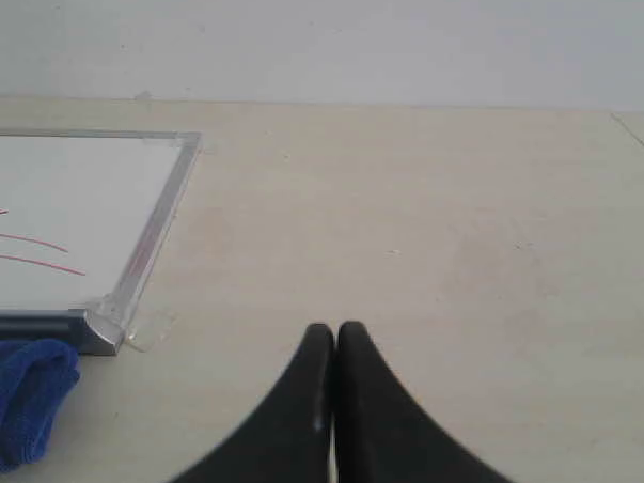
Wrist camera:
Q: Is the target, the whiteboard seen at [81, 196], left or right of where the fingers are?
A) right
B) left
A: B) left
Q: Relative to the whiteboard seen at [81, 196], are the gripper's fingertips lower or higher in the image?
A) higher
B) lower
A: B) lower
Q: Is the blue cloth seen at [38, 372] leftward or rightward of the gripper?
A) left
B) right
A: A) left
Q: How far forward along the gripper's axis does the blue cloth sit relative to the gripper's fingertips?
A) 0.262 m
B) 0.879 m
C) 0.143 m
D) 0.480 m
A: C) 0.143 m
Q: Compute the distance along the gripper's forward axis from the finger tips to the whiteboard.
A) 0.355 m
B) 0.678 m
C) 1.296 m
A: A) 0.355 m
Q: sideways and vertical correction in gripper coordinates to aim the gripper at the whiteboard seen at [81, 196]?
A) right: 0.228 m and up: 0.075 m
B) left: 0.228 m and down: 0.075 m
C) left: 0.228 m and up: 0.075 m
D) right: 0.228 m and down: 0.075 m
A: B) left: 0.228 m and down: 0.075 m
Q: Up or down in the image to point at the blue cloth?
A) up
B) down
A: B) down
